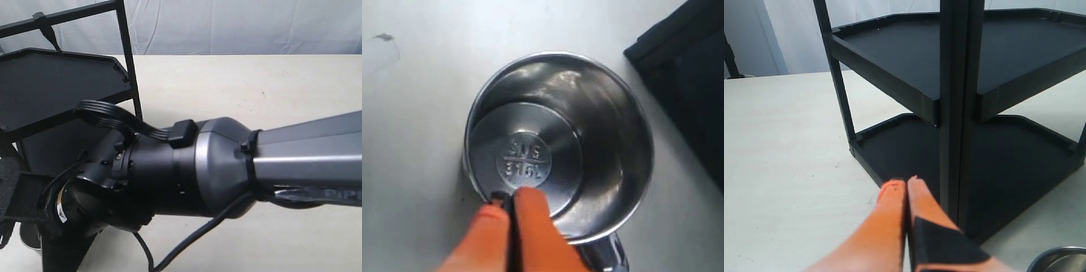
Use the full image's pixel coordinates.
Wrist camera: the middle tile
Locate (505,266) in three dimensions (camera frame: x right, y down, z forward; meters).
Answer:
(-0.008, 0.026, 0.078)

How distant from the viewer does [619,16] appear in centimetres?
27.8

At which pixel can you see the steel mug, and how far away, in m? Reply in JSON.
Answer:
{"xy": [561, 144], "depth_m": 0.248}

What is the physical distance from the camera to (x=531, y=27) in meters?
0.260

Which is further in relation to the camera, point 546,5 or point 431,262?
point 546,5

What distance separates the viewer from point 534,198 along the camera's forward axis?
10.9 cm

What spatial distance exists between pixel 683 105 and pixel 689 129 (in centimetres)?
1.8

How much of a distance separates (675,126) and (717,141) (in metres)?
0.027

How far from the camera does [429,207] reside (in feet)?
0.728

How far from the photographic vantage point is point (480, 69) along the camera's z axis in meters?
0.245

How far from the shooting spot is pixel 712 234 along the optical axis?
26.1 cm

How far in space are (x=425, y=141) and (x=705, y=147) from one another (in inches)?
6.95

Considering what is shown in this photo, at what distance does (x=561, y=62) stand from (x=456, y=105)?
0.283ft

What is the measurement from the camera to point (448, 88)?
0.781 ft

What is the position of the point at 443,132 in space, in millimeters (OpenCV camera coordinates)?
(-60, -2, 232)

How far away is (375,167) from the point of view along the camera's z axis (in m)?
0.219

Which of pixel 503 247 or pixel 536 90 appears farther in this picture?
pixel 536 90

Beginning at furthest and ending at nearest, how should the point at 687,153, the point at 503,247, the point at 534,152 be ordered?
the point at 687,153 → the point at 534,152 → the point at 503,247
